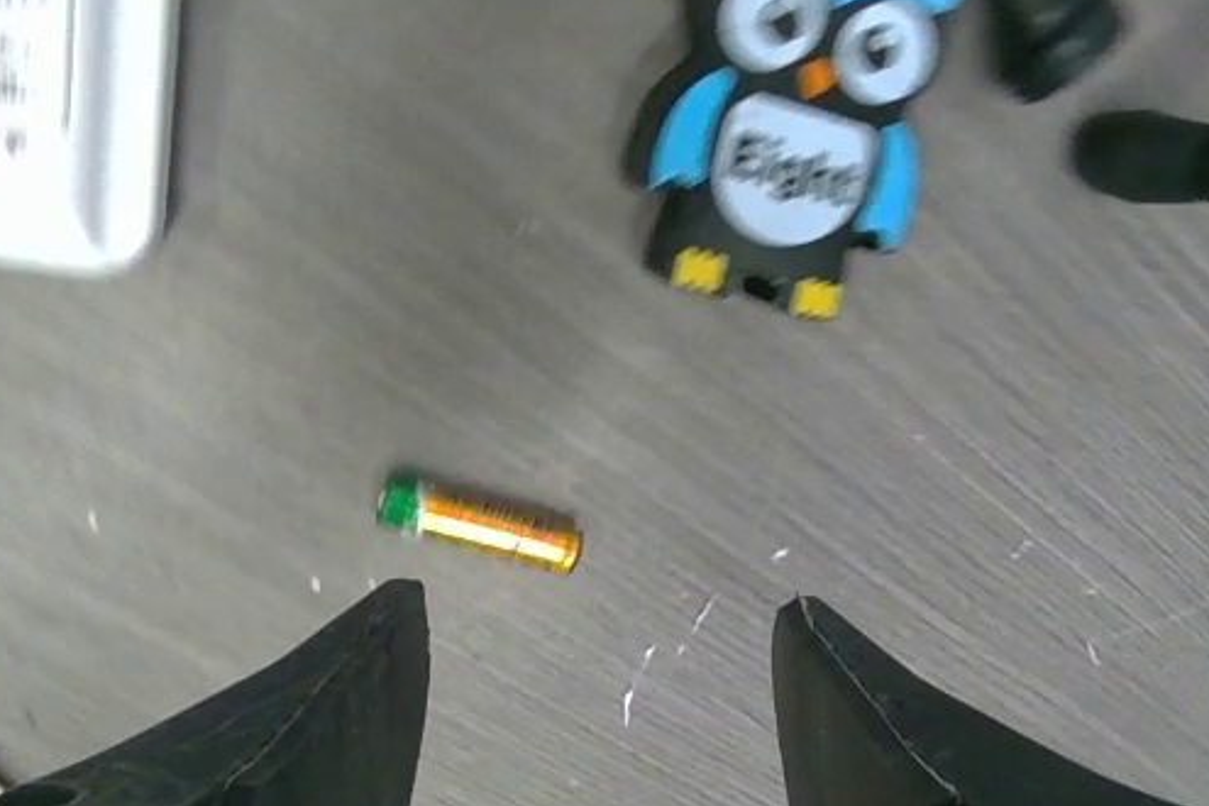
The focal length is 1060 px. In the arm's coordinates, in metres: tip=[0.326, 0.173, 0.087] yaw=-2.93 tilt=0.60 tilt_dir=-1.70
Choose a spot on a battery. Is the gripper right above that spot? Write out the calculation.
Battery: at (435, 509)
Where the gripper would land: (519, 447)
Offset right in the picture ≈ -0.018 m
Offset up in the picture ≈ -0.012 m
Picture right, in the arm's axes = (cos(yaw), sin(yaw)) = (cos(-2.93), sin(-2.93)) = (-0.978, -0.210)
Picture up, in the arm's axes = (-sin(yaw), cos(yaw)) = (0.210, -0.978)
Move = offset right × picture right + offset up × picture up = -0.018 × (-0.978, -0.210) + (-0.012) × (0.210, -0.978) = (0.015, 0.016) m
New position = tip + move = (0.326, 0.173) + (0.015, 0.016) = (0.341, 0.189) m
Length of the move = √(0.015² + 0.016²) = 0.022 m
Lined up (within 0.02 m)? 0.022 ≥ 0.02, so no
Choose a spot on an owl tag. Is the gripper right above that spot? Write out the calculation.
Owl tag: at (775, 155)
Where the gripper would land: (519, 447)
Offset right in the picture ≈ 0.046 m
Offset up in the picture ≈ 0.060 m
Picture right, in the arm's axes = (cos(yaw), sin(yaw)) = (cos(-2.93), sin(-2.93)) = (-0.978, -0.210)
Picture up, in the arm's axes = (-sin(yaw), cos(yaw)) = (0.210, -0.978)
Move = offset right × picture right + offset up × picture up = 0.046 × (-0.978, -0.210) + 0.060 × (0.210, -0.978) = (-0.032, -0.068) m
New position = tip + move = (0.326, 0.173) + (-0.032, -0.068) = (0.294, 0.105) m
Length of the move = √((-0.032)² + (-0.068)²) = 0.075 m
Lined up (within 0.02 m)? 0.075 ≥ 0.02, so no
